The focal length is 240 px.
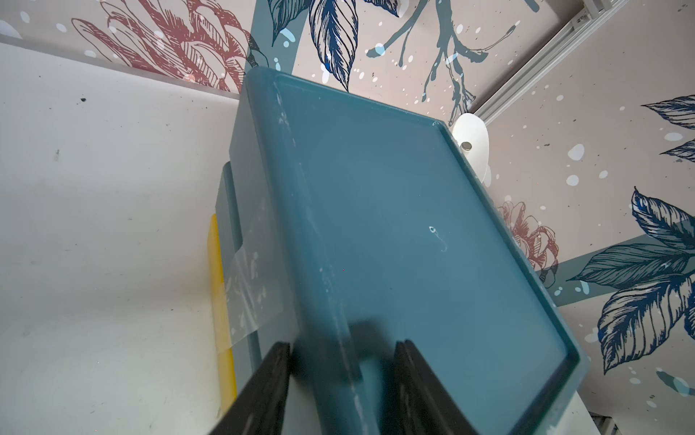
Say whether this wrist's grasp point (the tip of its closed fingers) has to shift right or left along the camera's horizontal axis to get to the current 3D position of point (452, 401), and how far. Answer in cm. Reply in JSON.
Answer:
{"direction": "right", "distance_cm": 2.9}

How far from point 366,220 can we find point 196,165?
1.016 feet

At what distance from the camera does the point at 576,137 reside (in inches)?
22.72

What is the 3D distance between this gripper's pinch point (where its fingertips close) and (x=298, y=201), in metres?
0.058

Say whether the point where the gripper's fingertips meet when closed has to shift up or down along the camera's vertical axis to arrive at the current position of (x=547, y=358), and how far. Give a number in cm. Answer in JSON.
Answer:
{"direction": "down", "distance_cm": 3.4}

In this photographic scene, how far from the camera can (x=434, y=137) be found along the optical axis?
0.212 m

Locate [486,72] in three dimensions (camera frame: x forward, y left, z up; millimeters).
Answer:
(659, -390, 356)

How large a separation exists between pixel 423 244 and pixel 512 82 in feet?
2.478

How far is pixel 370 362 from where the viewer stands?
0.088 m

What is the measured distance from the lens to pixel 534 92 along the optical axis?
64.2cm

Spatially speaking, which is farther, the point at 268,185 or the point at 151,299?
the point at 151,299

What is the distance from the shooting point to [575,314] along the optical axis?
1.921ft

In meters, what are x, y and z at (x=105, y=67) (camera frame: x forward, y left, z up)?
(0.360, 0.353, 0.202)

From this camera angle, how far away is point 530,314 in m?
0.162

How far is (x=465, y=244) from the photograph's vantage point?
0.162m

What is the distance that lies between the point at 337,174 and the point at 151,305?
0.242 m

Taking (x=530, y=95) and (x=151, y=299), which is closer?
(x=151, y=299)

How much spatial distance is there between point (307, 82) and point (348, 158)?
0.053m

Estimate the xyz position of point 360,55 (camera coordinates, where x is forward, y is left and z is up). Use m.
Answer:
(0.490, -0.035, 0.296)

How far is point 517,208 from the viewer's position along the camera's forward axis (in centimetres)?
67.8

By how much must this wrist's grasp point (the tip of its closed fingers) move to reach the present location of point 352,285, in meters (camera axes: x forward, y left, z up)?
(0.006, -0.004, 0.022)

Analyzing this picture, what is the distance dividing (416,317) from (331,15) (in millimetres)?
474

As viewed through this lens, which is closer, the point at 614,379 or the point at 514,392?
the point at 514,392

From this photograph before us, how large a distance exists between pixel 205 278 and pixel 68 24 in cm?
37.6

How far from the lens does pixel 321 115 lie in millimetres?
147

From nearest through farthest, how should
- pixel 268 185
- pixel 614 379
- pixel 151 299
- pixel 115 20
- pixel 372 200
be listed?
1. pixel 268 185
2. pixel 372 200
3. pixel 151 299
4. pixel 115 20
5. pixel 614 379

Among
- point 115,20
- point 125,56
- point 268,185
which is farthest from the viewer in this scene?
point 125,56
